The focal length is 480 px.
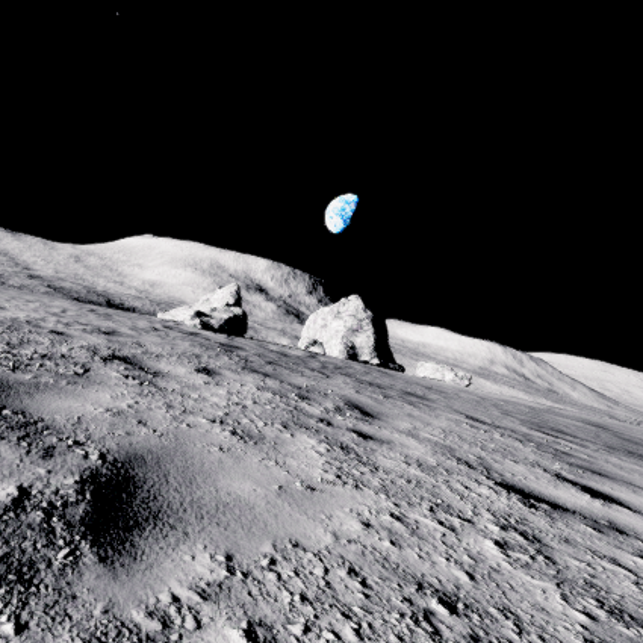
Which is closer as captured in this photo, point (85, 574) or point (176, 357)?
point (85, 574)

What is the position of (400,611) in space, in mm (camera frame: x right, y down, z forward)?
(274, 1055, 1749)

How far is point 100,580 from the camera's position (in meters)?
1.41

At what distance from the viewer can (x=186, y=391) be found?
4.47 metres

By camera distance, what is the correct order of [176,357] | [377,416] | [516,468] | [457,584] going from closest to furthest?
[457,584], [516,468], [377,416], [176,357]

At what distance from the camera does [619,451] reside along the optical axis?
8.55 meters

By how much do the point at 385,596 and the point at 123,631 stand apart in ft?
3.26

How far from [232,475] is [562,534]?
6.73 ft

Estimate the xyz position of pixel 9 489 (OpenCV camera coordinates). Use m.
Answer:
(-1.25, 0.68, 1.77)

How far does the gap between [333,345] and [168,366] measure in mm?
31469

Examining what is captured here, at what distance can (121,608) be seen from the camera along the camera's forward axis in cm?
132

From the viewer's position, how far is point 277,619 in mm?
1501

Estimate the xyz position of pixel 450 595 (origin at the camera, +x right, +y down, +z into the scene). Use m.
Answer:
(0.50, 1.11, 1.97)

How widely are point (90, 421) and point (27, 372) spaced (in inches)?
45.0

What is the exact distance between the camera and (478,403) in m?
12.2

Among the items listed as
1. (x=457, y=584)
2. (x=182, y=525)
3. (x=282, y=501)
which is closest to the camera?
(x=182, y=525)

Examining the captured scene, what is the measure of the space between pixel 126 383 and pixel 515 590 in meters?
3.29

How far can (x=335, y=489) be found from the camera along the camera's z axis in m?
2.84

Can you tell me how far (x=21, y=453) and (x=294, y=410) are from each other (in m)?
2.92

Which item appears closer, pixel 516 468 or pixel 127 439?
pixel 127 439

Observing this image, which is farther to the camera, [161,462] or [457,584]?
[161,462]

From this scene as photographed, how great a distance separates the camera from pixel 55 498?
5.93 ft

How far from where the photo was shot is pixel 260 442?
3.41 m
